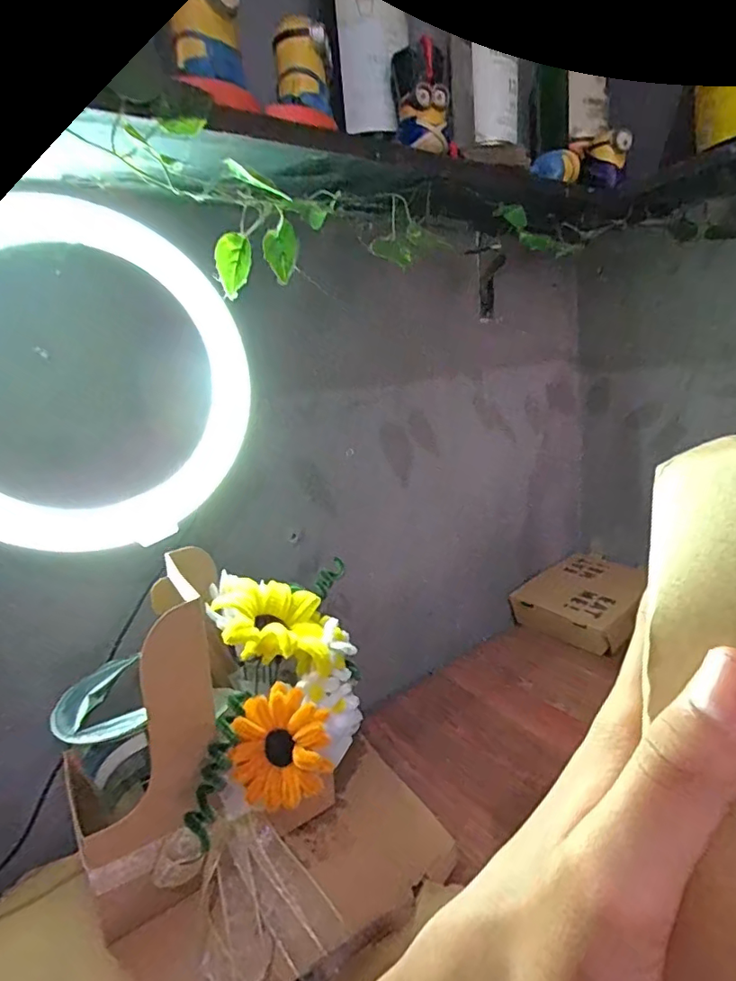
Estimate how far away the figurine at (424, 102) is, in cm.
45.6
